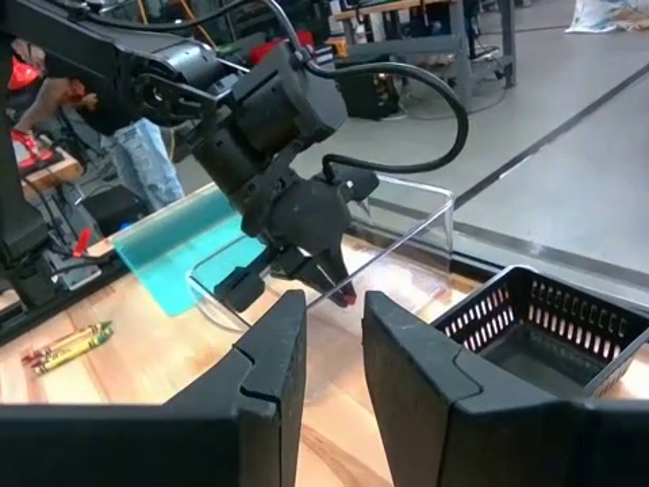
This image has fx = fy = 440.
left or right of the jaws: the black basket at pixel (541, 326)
right
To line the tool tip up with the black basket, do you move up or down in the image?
down
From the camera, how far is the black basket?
36.9 cm
